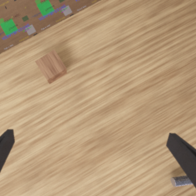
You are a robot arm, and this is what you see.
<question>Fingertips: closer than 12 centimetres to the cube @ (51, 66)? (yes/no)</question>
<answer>No.</answer>
